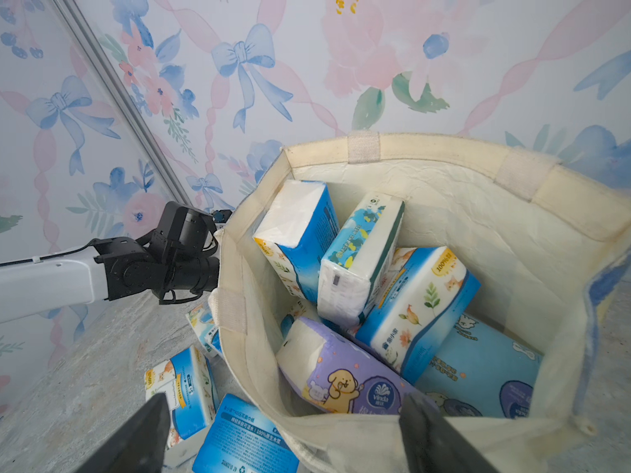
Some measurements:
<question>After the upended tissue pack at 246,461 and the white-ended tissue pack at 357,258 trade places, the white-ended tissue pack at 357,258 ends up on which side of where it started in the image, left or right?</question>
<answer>left</answer>
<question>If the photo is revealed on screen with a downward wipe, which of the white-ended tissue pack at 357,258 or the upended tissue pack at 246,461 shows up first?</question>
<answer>the white-ended tissue pack</answer>
